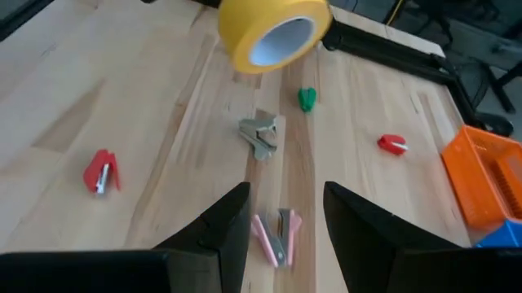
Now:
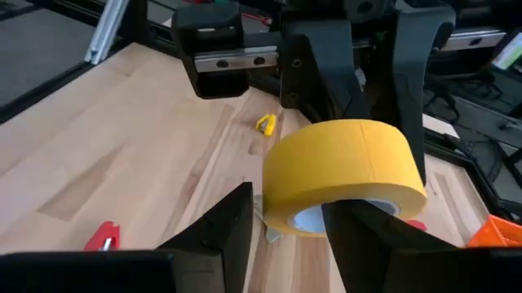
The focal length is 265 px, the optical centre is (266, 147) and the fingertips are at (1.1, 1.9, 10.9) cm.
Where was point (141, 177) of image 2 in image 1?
[127, 109]
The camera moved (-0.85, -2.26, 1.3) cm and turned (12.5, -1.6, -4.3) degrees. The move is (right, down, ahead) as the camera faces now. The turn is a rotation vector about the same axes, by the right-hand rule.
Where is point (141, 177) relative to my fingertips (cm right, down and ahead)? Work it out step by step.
In image 1: (127, 109)
Lens distortion: small
Corrected for the turn = (127, 109) rotated by (-12.5, 1.6, 4.3) degrees = (139, 157)
Parallax in y = 157 - 177 = -20 px
Pixels from centre = 157 - 147 = 10 px
Depth = (focal length * move down - pixels from centre * move ahead) / parallax = (265 * (-2.26) - 10 * 1.3) / (-20) = (-598.9 - 13) / (-20) = -611.9 / (-20) = 30.6 cm
Right of the camera: about -14.6 cm
Down from the camera: about 3.5 cm
From the fingertips = (right, down, depth) - fingertips = (-14.6, 3.5, 30.6) - (1.1, 1.9, 10.9) = (-15.7, 1.6, 19.7) cm
If I closed now, would that point be between the fingertips? no
